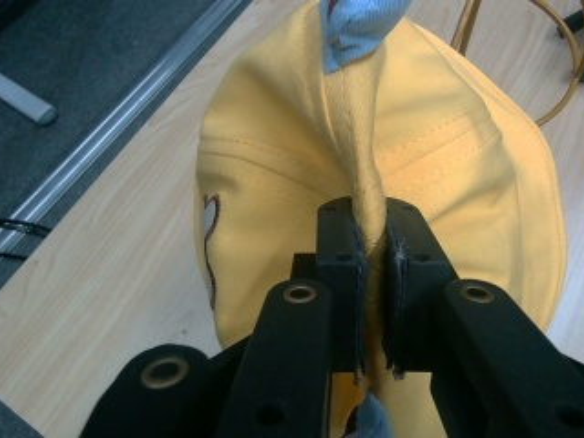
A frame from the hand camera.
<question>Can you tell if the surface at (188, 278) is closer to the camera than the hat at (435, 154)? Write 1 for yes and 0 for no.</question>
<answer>0</answer>
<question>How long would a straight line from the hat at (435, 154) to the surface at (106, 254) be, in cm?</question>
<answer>Roughly 40.9 cm</answer>
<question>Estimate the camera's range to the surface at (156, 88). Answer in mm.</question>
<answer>Roughly 1332 mm</answer>
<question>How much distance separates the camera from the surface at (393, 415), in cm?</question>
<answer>Roughly 9.3 cm</answer>
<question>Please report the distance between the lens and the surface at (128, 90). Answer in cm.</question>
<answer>Roughly 134.5 cm</answer>
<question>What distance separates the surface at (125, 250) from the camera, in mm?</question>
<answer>Roughly 449 mm</answer>
